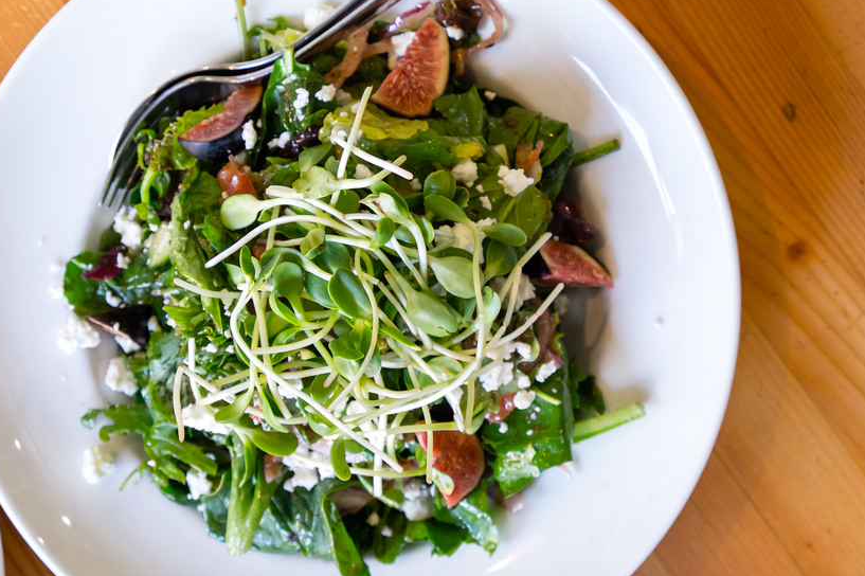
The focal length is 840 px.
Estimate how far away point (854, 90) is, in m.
0.320
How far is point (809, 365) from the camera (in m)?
0.322
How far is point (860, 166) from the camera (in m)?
0.320
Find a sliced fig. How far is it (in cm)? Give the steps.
Location: (417, 73)
Edges: (397, 113), (443, 27)
Apparent size = √((443 - 397)² + (113 - 27)²) = 98 px
Actual size ≈ 3.3 cm
Distance from the camera = focal length · actual size / apparent size = 840 · 3.3 / 98 = 28.3 cm
